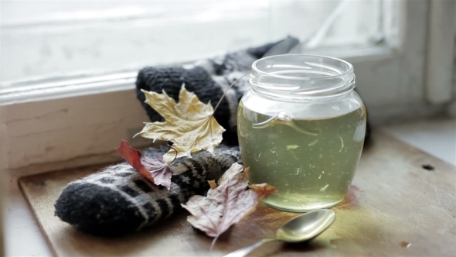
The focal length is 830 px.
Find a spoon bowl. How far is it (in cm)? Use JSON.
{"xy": [305, 226], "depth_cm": 58.3}
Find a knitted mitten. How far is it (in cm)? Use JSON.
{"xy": [137, 193], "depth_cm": 59.2}
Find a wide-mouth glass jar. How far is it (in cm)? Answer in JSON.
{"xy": [302, 130], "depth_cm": 58.7}
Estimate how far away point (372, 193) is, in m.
0.661
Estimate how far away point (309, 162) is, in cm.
59.6
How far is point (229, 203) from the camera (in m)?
0.599
